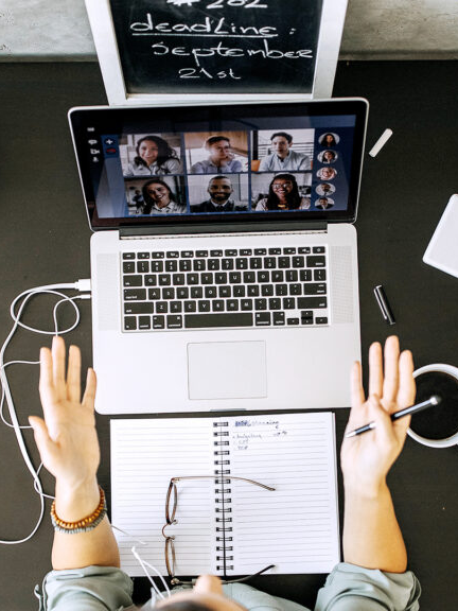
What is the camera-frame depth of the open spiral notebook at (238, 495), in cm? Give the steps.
Edge pixels: (111, 493), (338, 493)
Actual size across the view ≈ 39.1 cm
Size in pixels = 338 - 111 = 227 px
Focal length ≈ 650 px
Depth = focal length × actual size / size in pixels = 650 × 39.1 / 227 = 112.0 cm
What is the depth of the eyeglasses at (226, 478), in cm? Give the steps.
Edge pixels: (165, 564), (275, 565)
Actual size across the view ≈ 18.7 cm
Size in pixels = √((275 - 165)² + (565 - 564)²) = 110 px
Depth = focal length × actual size / size in pixels = 650 × 18.7 / 110 = 110.5 cm
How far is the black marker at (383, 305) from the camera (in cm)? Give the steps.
Edge pixels: (376, 285), (391, 325)
Actual size across the view ≈ 7.5 cm
Size in pixels = √((391 - 376)² + (325 - 285)²) = 43 px
Depth = focal length × actual size / size in pixels = 650 × 7.5 / 43 = 113.4 cm
